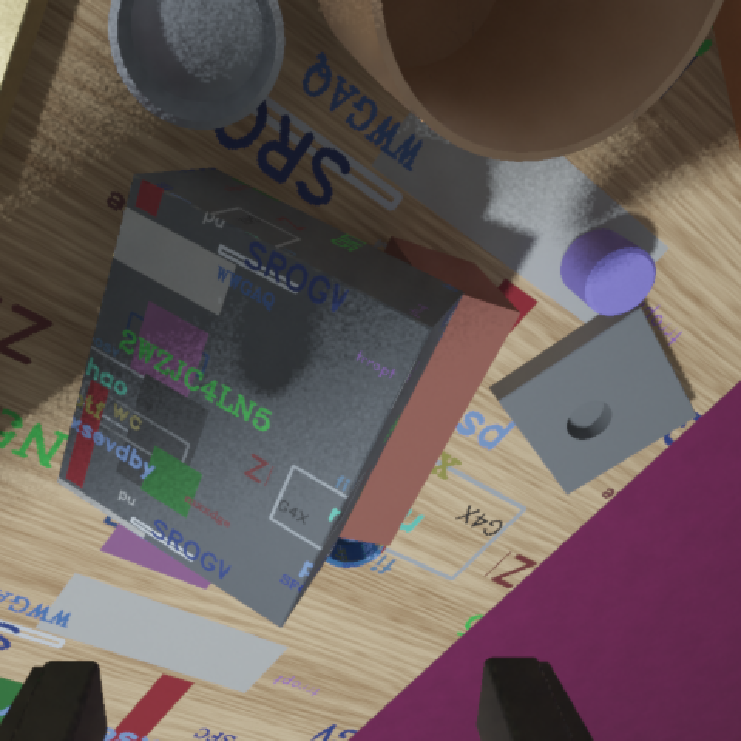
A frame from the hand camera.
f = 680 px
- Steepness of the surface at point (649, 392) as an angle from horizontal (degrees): 0
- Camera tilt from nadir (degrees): 33
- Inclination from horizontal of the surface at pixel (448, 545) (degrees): 0
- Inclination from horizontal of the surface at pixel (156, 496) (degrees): 32
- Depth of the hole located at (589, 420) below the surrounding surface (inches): 0.3
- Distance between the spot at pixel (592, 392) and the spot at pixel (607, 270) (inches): 2.2
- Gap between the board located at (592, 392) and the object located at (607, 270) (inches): 0.4
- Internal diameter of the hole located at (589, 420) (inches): 0.7
